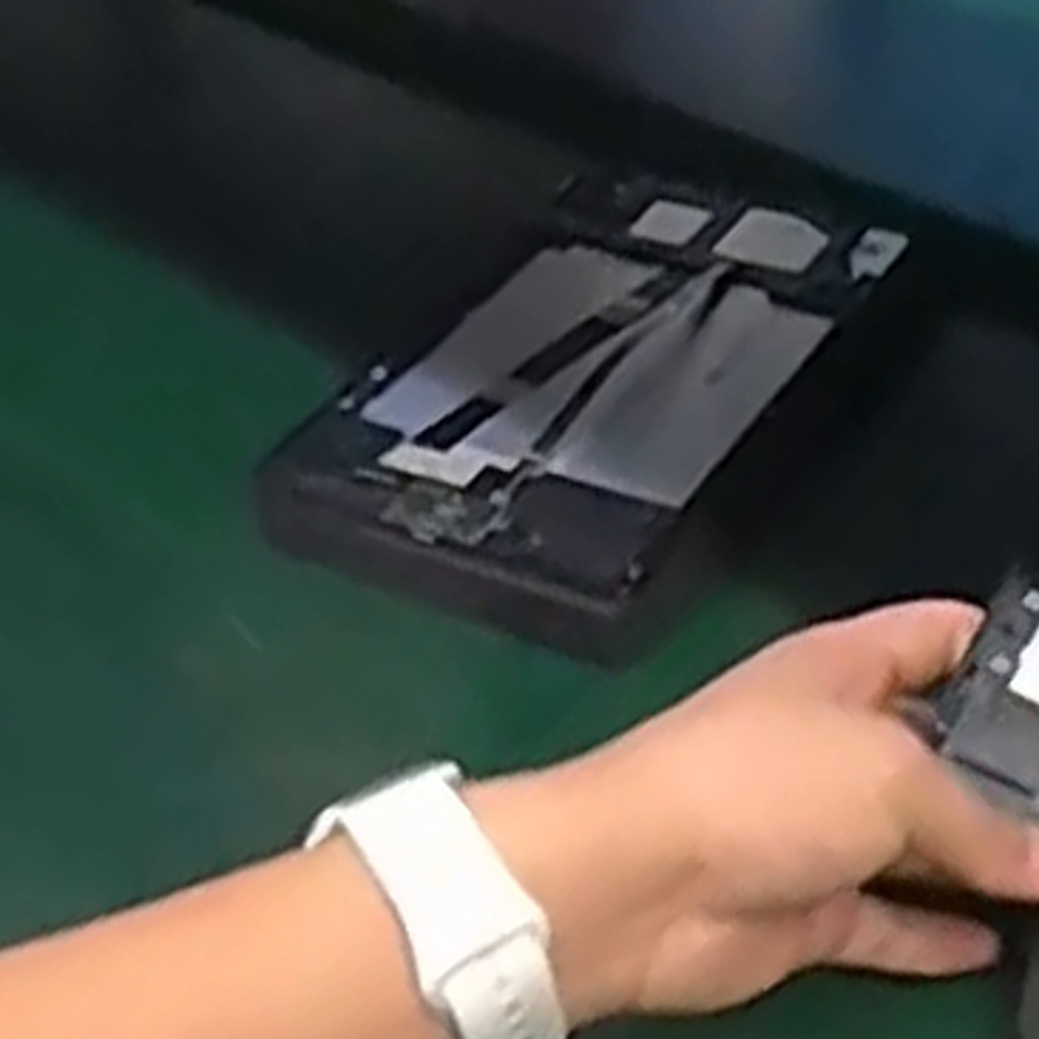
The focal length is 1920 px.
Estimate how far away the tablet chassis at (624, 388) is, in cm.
70.5
